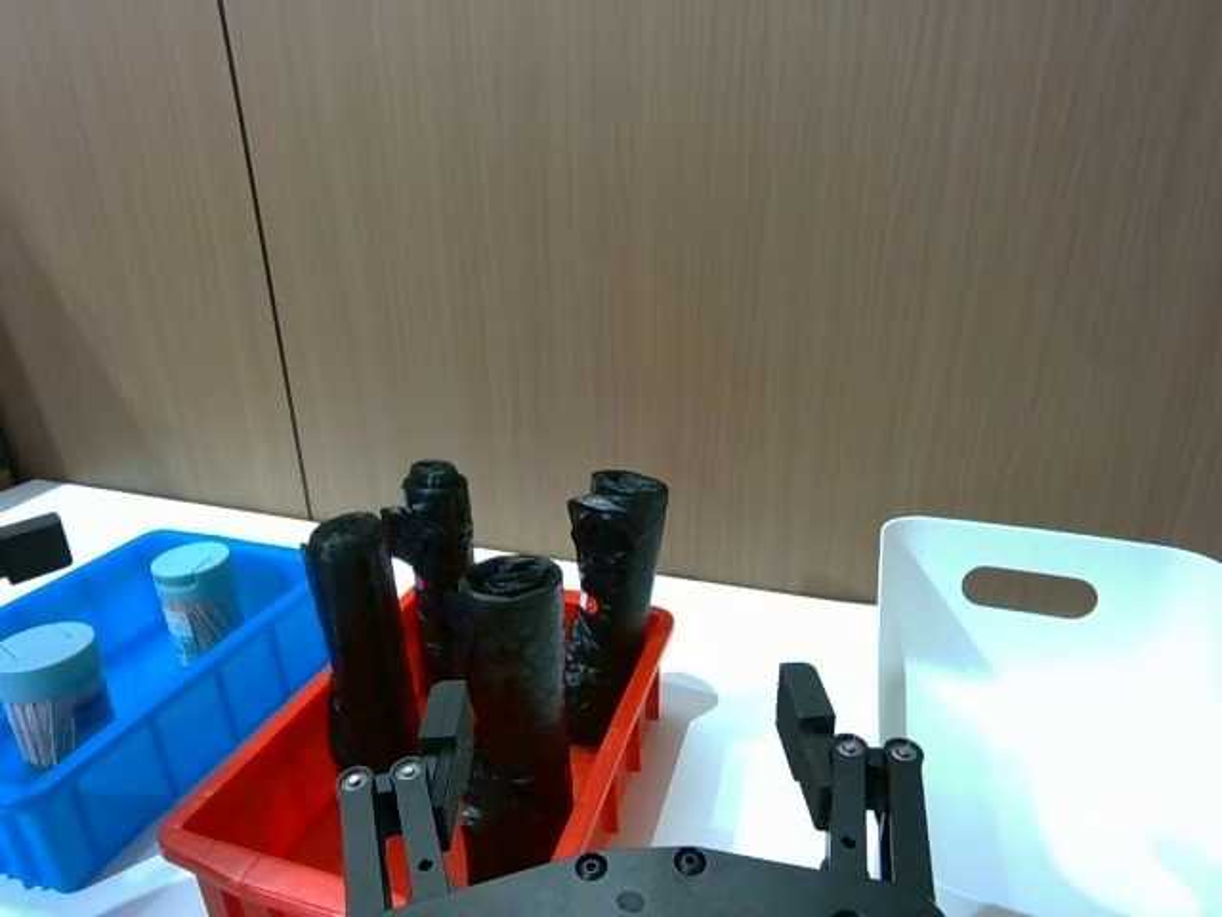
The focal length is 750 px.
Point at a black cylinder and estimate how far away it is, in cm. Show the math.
Location: (371, 725)
Opposite edges: (329, 647), (401, 637)
Size in pixels = √((401 - 329)² + (647 - 637)²) = 73 px
Real size ≈ 3.6 cm
Depth = focal length × real size / size in pixels = 750 × 3.6 / 73 = 37.0 cm
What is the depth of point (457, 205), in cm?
60.1
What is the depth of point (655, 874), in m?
0.106
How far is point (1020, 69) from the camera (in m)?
0.458
